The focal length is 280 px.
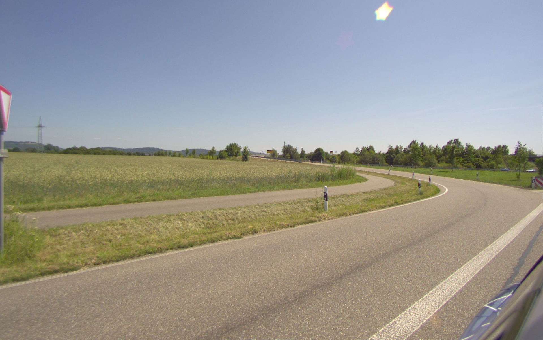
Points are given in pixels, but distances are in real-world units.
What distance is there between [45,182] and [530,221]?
17.2 metres

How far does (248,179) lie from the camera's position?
16990 millimetres

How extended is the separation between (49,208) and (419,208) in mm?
12907

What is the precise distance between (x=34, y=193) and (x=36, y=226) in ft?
16.8

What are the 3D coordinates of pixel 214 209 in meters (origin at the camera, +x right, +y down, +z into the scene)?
(-1.78, 1.39, 9.41)

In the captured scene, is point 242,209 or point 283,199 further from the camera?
point 283,199

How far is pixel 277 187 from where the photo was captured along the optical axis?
1724cm

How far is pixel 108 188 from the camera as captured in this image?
12060 mm

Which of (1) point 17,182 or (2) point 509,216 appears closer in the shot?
(2) point 509,216

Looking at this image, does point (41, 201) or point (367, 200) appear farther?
point (367, 200)

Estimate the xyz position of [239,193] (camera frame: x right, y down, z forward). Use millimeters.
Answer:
(-1428, 1305, 14278)

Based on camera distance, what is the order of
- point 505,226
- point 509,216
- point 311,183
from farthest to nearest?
point 311,183 > point 509,216 > point 505,226

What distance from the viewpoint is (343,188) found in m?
19.0

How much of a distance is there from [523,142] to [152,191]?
148 feet

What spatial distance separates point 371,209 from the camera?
33.9ft

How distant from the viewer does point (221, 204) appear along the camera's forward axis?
11.0m

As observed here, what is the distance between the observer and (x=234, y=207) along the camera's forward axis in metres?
9.91

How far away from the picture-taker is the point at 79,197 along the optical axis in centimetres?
1105

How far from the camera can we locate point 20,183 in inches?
406

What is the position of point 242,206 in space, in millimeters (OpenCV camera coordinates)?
(-927, 1370, 10143)

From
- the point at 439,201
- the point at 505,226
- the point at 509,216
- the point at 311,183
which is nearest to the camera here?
the point at 505,226

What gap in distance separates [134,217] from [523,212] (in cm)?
1302

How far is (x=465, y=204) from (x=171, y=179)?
45.8ft
